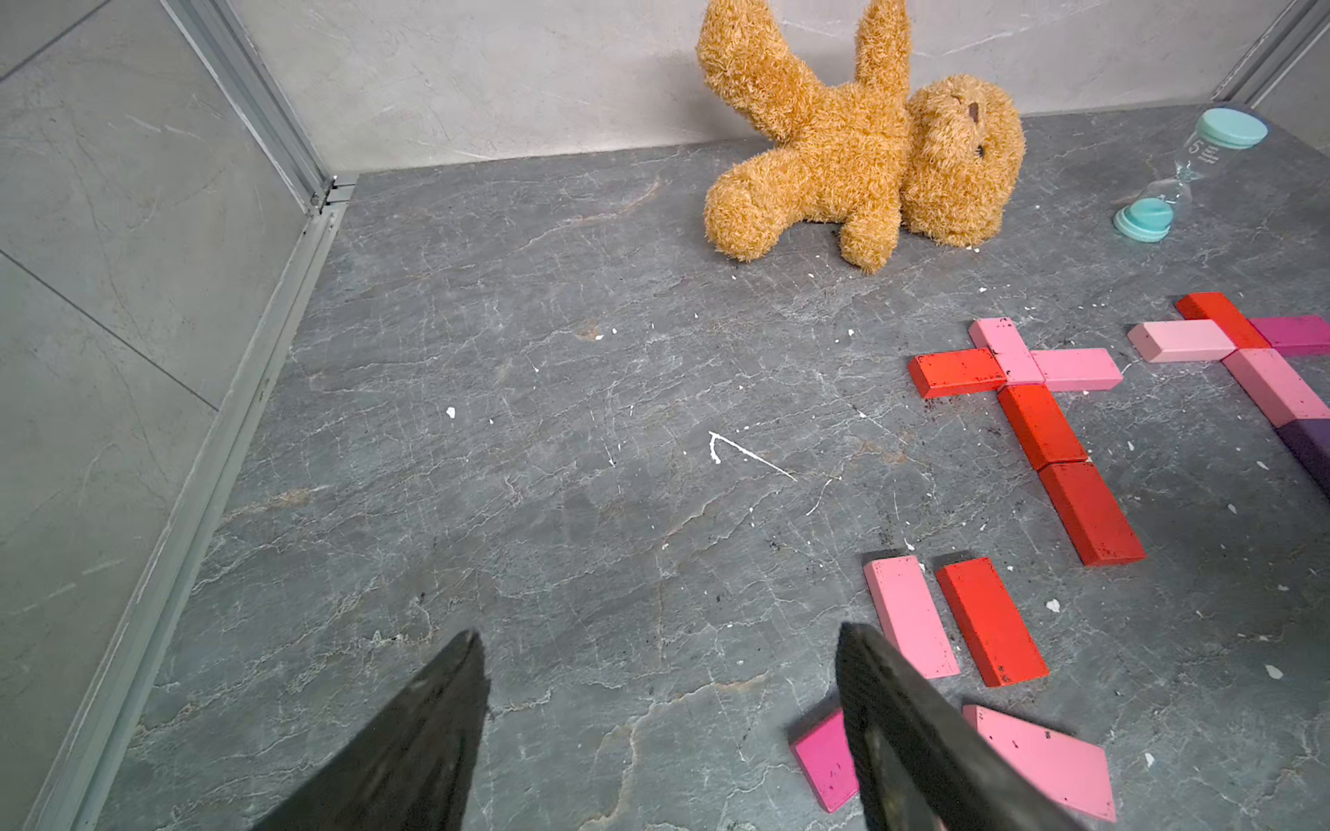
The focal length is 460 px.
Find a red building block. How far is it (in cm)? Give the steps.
Location: (949, 373)
Opposite edges: (912, 378), (1001, 368)
Size in the image = √((1001 - 912)² + (378 - 368)²) = 90 px
Physical size ≈ 6.6 cm
Depth = focal length · physical size / size in the image = 460 · 6.6 / 90 = 33.7 cm
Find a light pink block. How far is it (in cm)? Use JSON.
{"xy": [907, 613], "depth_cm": 26.5}
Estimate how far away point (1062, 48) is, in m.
0.550
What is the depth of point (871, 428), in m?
0.343
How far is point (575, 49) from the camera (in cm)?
49.1
